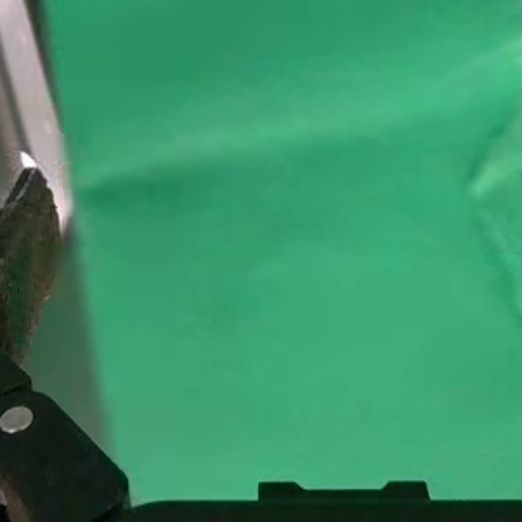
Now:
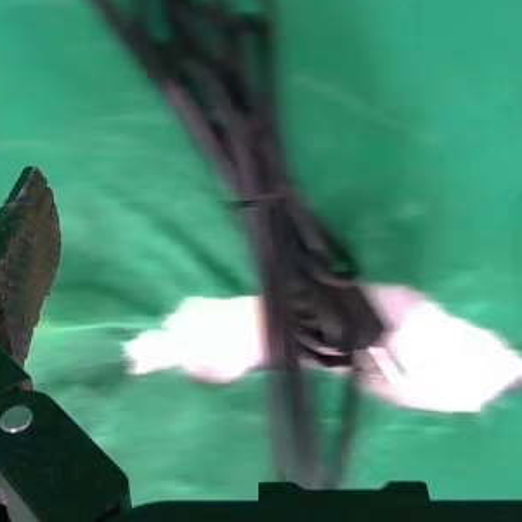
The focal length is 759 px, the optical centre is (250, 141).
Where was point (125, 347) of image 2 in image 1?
out of view
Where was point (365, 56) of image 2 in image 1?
out of view
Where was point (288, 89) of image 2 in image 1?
out of view
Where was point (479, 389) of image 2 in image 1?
out of view
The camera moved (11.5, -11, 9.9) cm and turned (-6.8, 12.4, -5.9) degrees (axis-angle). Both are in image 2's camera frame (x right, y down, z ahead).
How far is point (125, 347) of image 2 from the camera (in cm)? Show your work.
In image 1: out of view, so can't triangulate
Depth ≈ 19.0 cm
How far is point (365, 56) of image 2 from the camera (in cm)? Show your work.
In image 1: out of view, so can't triangulate
Depth ≈ 18.7 cm
